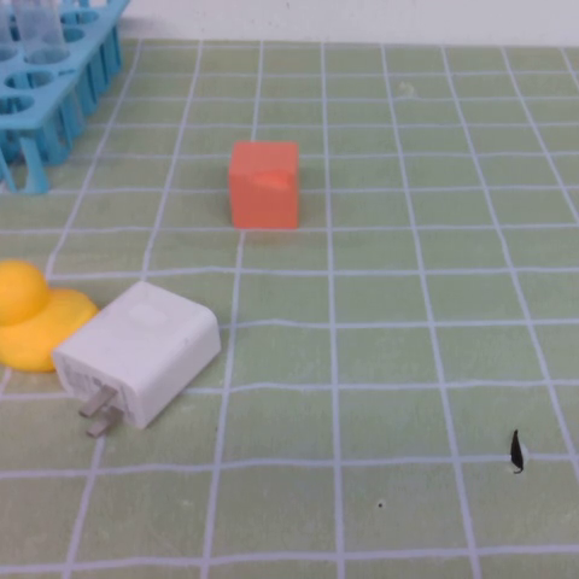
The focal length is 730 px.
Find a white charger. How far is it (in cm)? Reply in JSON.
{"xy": [139, 350], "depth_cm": 31.3}
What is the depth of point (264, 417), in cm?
32.5
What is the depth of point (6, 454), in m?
0.307
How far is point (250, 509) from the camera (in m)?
0.290
